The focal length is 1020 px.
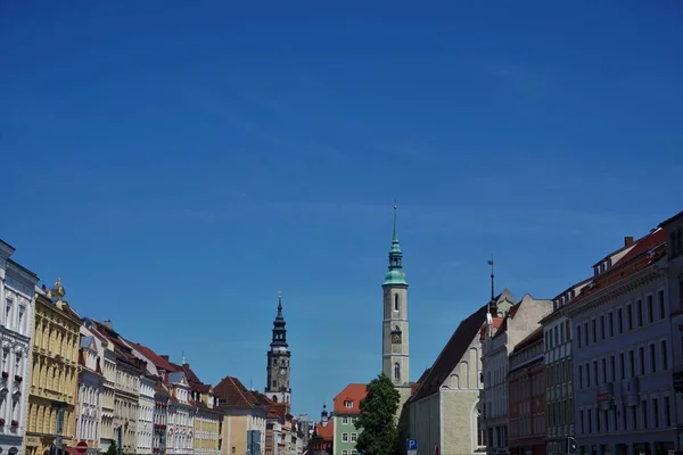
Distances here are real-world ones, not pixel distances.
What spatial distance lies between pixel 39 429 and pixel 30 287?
968 cm

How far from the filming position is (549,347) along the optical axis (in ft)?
241

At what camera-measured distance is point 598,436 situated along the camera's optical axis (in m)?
60.9

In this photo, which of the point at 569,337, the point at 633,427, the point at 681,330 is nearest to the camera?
the point at 681,330

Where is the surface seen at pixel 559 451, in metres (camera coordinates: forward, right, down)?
(69.31, 14.80, 15.18)

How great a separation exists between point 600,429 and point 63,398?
35261 millimetres

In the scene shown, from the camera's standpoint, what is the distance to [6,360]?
55.6m

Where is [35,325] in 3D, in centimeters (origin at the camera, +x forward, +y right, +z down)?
(6138, -1837, 592)

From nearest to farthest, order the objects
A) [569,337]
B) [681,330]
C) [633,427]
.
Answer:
[681,330], [633,427], [569,337]

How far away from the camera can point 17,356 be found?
57594 millimetres

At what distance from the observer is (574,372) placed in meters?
65.9

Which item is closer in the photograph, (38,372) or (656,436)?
(656,436)

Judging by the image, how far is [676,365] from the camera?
4747cm

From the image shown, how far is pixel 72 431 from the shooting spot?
238 ft

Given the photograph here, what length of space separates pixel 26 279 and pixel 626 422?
34.5 metres

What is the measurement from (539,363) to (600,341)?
15.8 metres

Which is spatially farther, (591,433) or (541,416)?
(541,416)

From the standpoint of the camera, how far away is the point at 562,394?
226 feet

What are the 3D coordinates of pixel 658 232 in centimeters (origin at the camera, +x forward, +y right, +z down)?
(5903, 1833, 30)

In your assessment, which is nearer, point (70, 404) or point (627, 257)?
point (627, 257)

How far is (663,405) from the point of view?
4991cm

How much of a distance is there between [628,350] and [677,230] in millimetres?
10876

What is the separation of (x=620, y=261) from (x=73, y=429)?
3976cm
